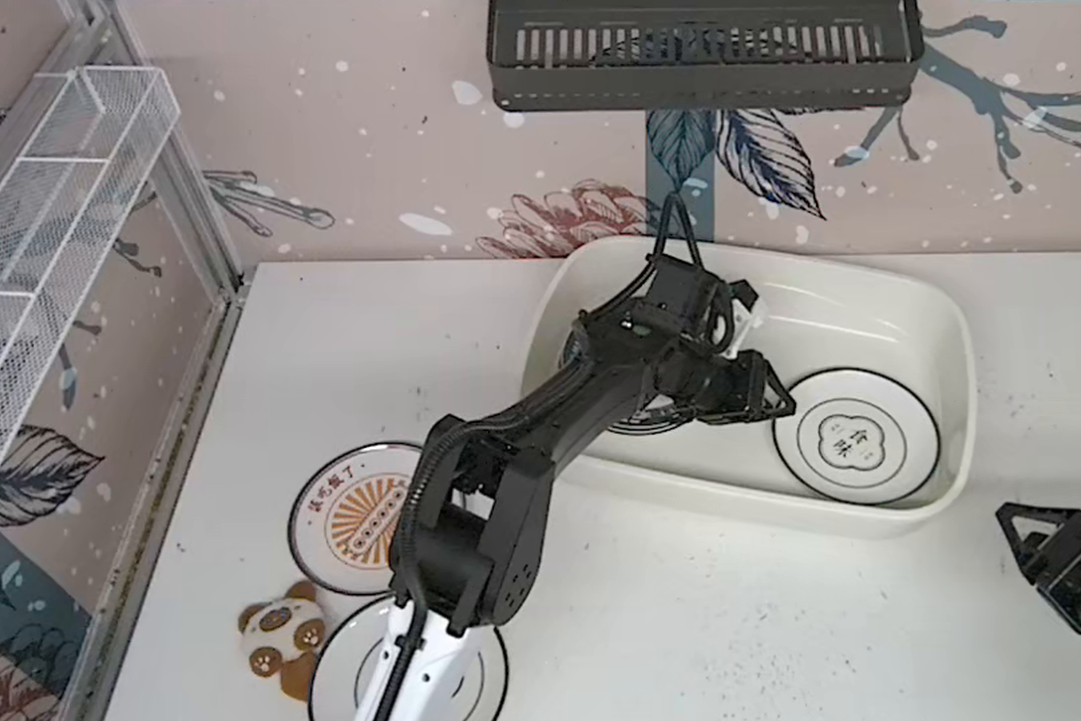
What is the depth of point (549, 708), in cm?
88.9
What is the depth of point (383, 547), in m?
0.986
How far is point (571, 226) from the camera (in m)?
1.239
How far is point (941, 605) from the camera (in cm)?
96.5
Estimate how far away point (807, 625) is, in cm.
93.4
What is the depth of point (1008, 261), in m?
1.248
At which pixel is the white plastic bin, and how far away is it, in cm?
(810, 302), 114.8 cm
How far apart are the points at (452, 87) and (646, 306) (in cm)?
38.0
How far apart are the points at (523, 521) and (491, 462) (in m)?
0.059
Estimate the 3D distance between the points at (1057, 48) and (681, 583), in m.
0.695
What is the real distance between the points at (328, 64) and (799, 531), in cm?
71.0
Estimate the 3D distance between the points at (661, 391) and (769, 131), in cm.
42.1
